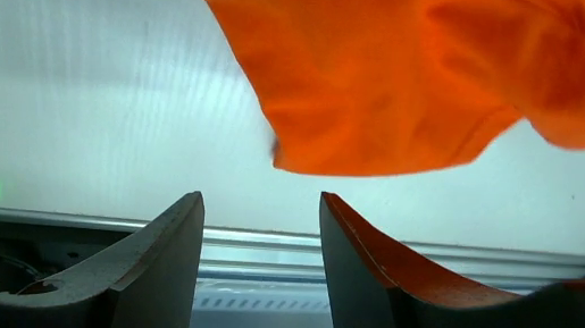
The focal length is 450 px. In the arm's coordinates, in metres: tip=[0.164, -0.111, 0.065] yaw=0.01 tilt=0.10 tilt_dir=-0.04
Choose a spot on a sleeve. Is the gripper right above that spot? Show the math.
Sleeve: at (535, 69)
Where the gripper would land: (236, 85)
Error right in the picture ≈ 0.113 m
Error up in the picture ≈ 0.018 m
Picture right, in the arm's axes = (cos(yaw), sin(yaw)) = (cos(0.01), sin(0.01)) = (1.000, 0.010)
Picture up, in the arm's axes = (-sin(yaw), cos(yaw)) = (-0.010, 1.000)
Move = error right × picture right + error up × picture up = 0.113 × (1.000, 0.010) + 0.018 × (-0.010, 1.000) = (0.113, 0.019) m
New position = tip + move = (0.164, -0.111) + (0.113, 0.019) = (0.277, -0.092) m
Length of the move = √(0.113² + 0.019²) = 0.115 m
Lined up (within 0.02 m)? 0.115 ≥ 0.02, so no
